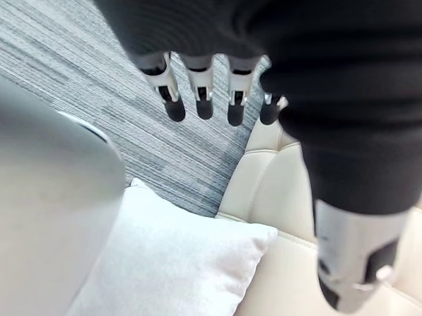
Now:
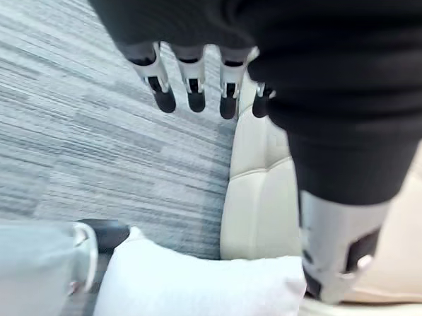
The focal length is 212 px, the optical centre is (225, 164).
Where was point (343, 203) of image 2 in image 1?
on the gripper
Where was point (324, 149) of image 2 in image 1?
on the gripper
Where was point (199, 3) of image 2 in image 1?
on the gripper
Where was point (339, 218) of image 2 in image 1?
on the gripper
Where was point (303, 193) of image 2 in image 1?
on the gripper
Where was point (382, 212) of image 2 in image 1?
on the gripper
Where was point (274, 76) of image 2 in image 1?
on the gripper
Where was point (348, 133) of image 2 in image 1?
on the gripper
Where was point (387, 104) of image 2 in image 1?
on the gripper
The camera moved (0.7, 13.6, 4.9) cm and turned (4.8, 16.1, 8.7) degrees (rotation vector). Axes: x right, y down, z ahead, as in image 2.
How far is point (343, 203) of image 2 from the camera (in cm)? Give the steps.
In image 1: it moves with the camera, so can't triangulate
Depth by eye ~ 6.1 cm
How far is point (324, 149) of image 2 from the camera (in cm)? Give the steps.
In image 1: it moves with the camera, so can't triangulate
Depth by eye ~ 5.4 cm
